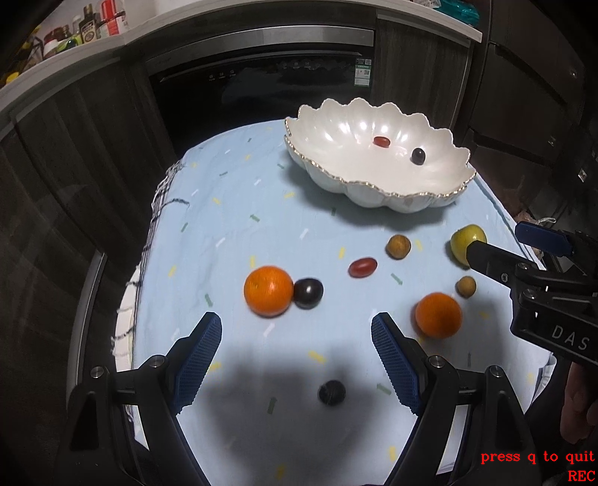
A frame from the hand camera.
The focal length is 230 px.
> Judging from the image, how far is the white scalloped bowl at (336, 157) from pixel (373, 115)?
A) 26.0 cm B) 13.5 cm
B)
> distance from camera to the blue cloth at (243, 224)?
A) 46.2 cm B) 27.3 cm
B)
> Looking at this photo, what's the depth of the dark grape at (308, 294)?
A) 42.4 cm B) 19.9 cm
B)
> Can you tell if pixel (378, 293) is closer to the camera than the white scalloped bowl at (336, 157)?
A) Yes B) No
A)
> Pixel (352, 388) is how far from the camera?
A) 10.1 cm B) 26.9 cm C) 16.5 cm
C)
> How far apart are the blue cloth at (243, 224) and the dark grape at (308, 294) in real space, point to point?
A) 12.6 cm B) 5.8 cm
A)
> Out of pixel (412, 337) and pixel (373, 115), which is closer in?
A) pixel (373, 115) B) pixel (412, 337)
B)
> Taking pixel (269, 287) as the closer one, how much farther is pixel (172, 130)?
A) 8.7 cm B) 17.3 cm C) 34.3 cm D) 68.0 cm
C)
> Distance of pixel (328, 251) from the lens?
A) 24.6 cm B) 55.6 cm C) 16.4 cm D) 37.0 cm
A)
